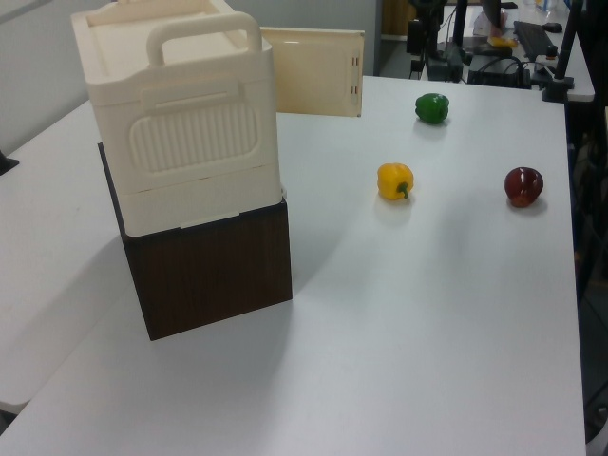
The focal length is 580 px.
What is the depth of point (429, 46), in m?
1.16
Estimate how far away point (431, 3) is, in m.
1.03
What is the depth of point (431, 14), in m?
1.07
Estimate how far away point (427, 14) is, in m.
1.04
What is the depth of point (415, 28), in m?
1.03
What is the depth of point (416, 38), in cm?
104.3
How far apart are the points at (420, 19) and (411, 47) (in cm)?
5.2
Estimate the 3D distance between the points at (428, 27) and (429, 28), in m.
0.003
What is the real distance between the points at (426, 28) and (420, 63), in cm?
6.4
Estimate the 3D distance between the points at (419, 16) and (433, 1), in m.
0.04
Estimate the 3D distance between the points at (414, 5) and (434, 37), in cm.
12.3
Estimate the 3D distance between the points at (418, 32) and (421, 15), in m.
0.04
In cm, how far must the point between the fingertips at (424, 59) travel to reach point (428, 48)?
4.3
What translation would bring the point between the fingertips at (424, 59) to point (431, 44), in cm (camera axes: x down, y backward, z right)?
-3.6, -1.9, 1.9
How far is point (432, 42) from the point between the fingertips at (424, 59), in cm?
4.6
